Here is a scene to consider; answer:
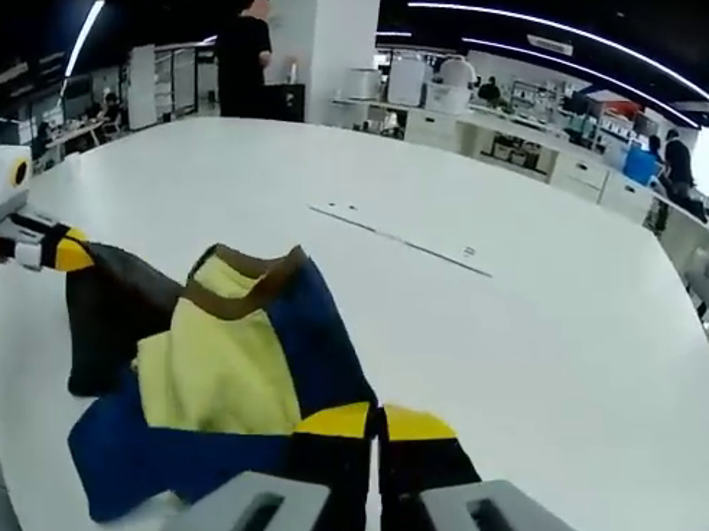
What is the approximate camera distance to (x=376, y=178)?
63.3 centimetres

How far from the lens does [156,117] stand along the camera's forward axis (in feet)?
15.014

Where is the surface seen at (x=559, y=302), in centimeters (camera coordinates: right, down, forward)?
(26.1, 4.8, 32.5)

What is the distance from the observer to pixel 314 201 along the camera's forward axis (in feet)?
1.676

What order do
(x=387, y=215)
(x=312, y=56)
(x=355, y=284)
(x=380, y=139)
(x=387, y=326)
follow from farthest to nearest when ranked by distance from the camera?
(x=312, y=56)
(x=380, y=139)
(x=387, y=215)
(x=355, y=284)
(x=387, y=326)

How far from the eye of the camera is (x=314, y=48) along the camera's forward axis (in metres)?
2.106

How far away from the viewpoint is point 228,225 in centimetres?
42.9

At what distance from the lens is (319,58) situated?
2.210 m

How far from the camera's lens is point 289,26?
208.9 cm

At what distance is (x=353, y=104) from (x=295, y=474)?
3024mm

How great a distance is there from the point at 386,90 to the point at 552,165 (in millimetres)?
1429

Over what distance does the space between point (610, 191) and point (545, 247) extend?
1.868 meters

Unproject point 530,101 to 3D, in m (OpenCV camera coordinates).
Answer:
(3.684, -3.481, 4.972)

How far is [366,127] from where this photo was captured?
2.774 metres

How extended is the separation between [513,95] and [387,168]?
6484mm

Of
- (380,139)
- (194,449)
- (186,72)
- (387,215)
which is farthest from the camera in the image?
(186,72)

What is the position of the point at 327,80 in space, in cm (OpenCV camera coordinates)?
(-26.7, -167.7, 238.6)

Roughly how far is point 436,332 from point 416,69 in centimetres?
229.2

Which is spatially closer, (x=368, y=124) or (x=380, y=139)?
(x=380, y=139)

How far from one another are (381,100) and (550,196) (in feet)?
6.633

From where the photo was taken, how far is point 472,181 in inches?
27.06

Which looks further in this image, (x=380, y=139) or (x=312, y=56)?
(x=312, y=56)
